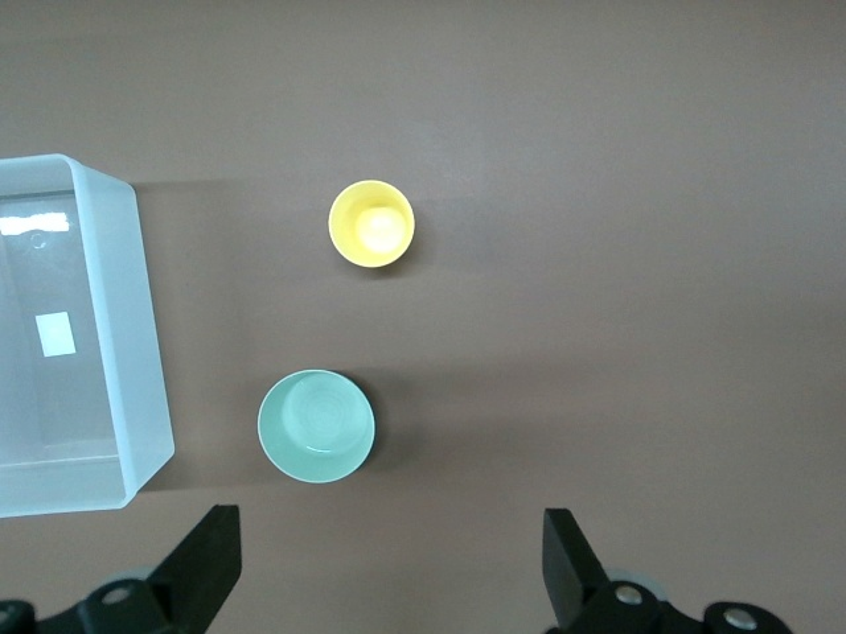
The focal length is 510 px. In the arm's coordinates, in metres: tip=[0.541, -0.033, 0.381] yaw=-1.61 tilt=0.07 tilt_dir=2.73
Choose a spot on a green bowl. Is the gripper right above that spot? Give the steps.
Green bowl: at (315, 415)
Where the gripper would land: (426, 325)
Gap right in the image ≈ -0.124 m
Gap up in the image ≈ -0.097 m
Image right, in the arm's axes = (cos(yaw), sin(yaw)) = (cos(-1.61), sin(-1.61)) = (-0.039, -0.999)
Image up, in the arm's axes = (-sin(yaw), cos(yaw)) = (0.999, -0.039)
Move = gap right · image right + gap up · image up = -0.124 · (-0.039, -0.999) + (-0.097) · (0.999, -0.039) = (-0.092, 0.128) m
New position = tip + move = (0.541, -0.033) + (-0.092, 0.128) = (0.449, 0.095) m
Length of the move = √((-0.092)² + 0.128²) = 0.158 m
Lined up (within 0.02 m)? 0.158 ≥ 0.02, so no
